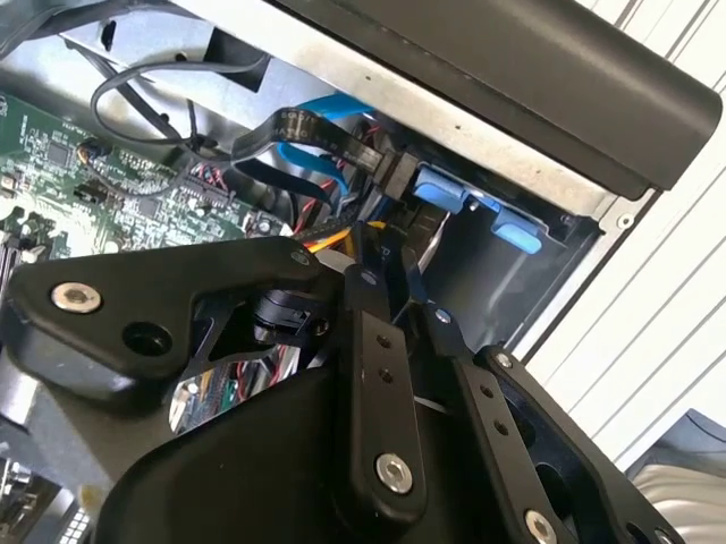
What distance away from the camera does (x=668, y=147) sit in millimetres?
129

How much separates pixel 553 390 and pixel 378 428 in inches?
14.35

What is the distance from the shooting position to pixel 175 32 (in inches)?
6.84

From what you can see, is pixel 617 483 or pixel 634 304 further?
pixel 634 304

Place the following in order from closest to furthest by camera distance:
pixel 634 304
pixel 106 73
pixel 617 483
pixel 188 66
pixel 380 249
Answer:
pixel 617 483, pixel 380 249, pixel 188 66, pixel 106 73, pixel 634 304

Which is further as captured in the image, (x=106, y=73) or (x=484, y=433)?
(x=106, y=73)

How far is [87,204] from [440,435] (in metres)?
0.288

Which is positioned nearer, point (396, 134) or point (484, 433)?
point (484, 433)

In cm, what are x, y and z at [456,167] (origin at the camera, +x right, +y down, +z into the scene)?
(3.1, -3.4, 14.8)

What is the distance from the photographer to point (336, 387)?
0.274 feet

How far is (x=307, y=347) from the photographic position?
0.361 feet

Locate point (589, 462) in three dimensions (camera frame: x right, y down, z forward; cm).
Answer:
(4.5, 3.8, 8.8)

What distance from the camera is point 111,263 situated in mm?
78

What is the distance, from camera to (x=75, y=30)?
0.173 metres

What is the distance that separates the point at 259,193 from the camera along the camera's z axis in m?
0.292

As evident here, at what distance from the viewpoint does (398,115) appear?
124 mm

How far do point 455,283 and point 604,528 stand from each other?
161 mm

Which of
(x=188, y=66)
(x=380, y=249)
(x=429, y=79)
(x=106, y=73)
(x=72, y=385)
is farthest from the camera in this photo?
(x=106, y=73)

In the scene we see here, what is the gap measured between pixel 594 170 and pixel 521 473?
0.096 meters

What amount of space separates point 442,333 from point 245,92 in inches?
5.25

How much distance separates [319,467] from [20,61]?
0.313m

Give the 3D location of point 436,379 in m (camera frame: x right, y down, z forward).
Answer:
(0.016, 0.024, 0.100)

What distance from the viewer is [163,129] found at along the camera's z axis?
10.41 inches
